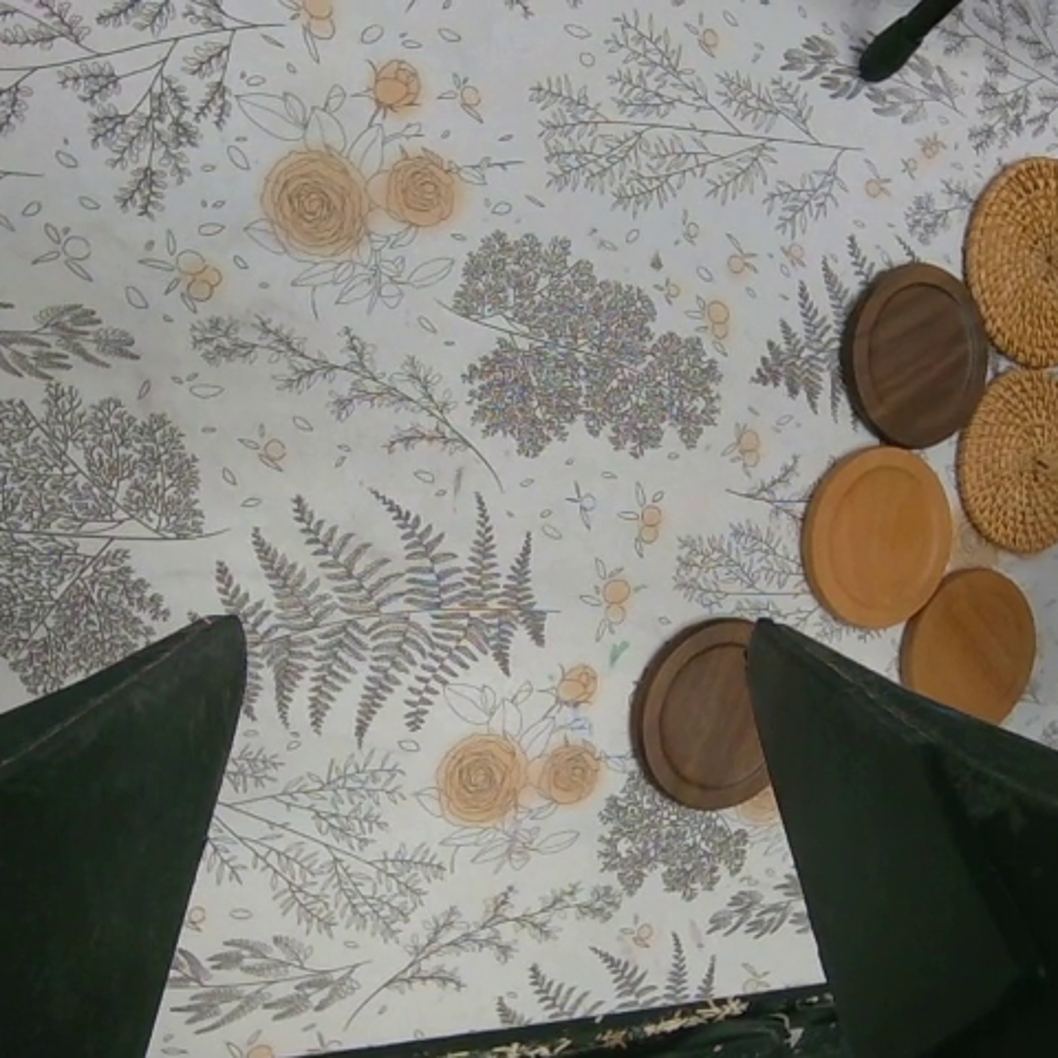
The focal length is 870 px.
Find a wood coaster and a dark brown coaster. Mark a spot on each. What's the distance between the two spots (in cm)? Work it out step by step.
Wood coaster: at (878, 527), depth ≈ 42.1 cm
Dark brown coaster: at (915, 362), depth ≈ 42.1 cm
Gap across the image ≈ 8.3 cm
Depth gap = 42.1 − 42.1 = 0.0 cm
Total distance = √(gap across the image² + depth gap²) = √(8.3² + 0.0²) = 8.3 cm
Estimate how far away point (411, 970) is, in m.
0.36
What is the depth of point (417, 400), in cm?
34.0
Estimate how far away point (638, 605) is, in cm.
38.3
